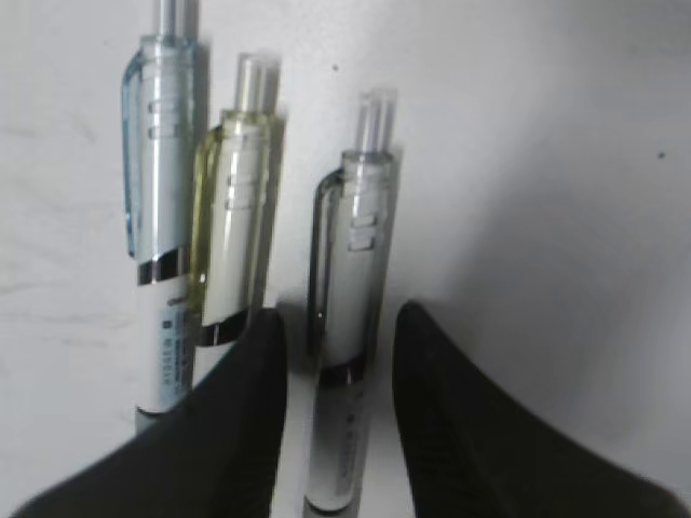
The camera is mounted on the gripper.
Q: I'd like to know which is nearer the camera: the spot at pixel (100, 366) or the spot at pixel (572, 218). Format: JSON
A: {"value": "spot at pixel (572, 218)"}
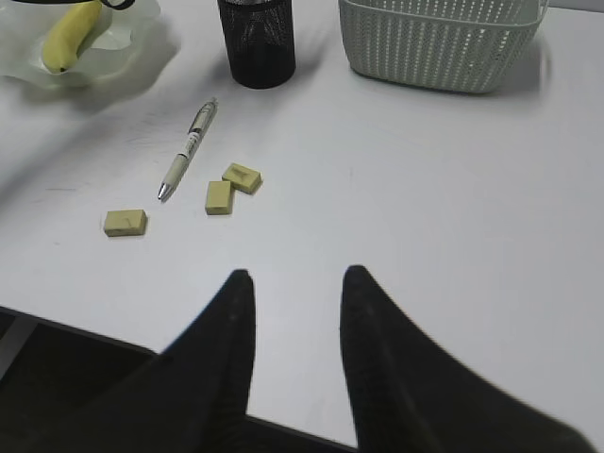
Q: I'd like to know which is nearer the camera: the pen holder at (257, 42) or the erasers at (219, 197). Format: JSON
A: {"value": "erasers"}
